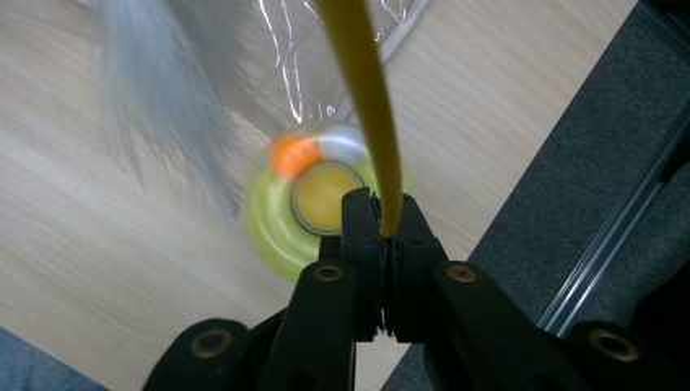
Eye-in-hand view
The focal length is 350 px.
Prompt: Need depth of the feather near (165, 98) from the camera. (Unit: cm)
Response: 27.0 cm

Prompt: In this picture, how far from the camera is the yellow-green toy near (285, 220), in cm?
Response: 16.1 cm

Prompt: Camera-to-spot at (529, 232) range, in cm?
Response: 101.8 cm

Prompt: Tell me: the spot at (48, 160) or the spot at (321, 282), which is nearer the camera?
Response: the spot at (321, 282)

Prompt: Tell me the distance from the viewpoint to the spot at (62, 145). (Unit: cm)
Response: 26.6 cm

